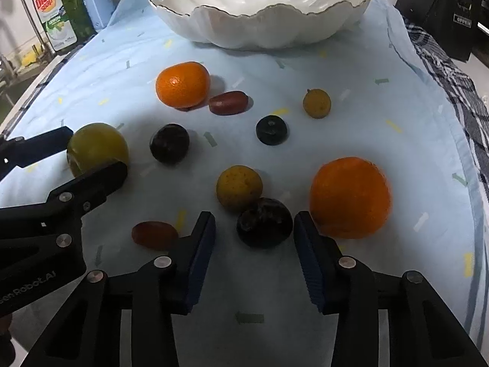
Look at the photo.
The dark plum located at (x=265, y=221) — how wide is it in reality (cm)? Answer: 2.8 cm
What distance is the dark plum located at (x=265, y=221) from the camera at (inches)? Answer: 4.3 in
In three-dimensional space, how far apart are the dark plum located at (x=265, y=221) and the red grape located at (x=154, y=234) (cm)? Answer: 6.3 cm
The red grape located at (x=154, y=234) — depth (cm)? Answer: 11.9 cm
